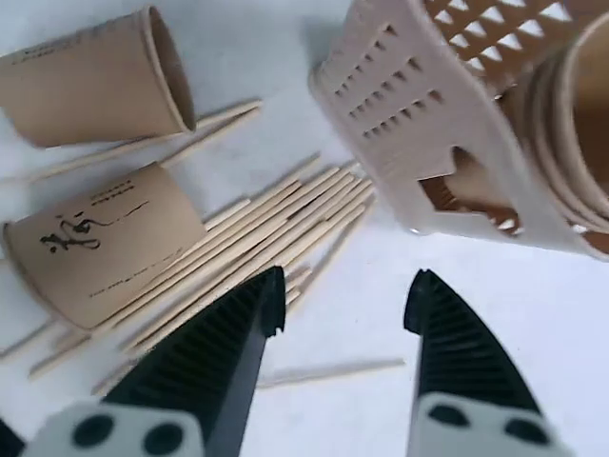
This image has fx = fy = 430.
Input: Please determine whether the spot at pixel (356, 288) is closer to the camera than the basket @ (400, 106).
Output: no
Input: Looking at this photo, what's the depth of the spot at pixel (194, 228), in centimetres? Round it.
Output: around 24 cm
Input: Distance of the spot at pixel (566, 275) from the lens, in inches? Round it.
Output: around 13 in
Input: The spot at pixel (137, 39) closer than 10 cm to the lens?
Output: no
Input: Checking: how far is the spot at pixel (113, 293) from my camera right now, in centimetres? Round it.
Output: around 22 cm
